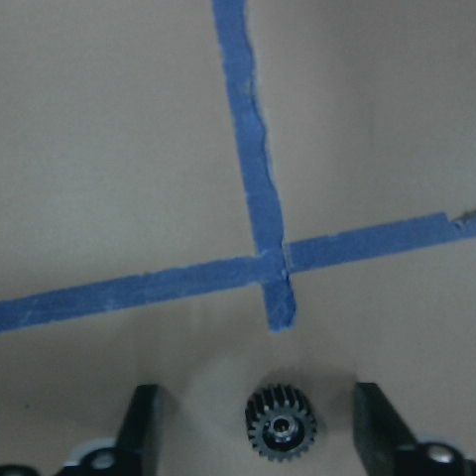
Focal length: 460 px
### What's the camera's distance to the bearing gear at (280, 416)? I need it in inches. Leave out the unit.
5.7

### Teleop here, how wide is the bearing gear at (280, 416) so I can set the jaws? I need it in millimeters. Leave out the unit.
21

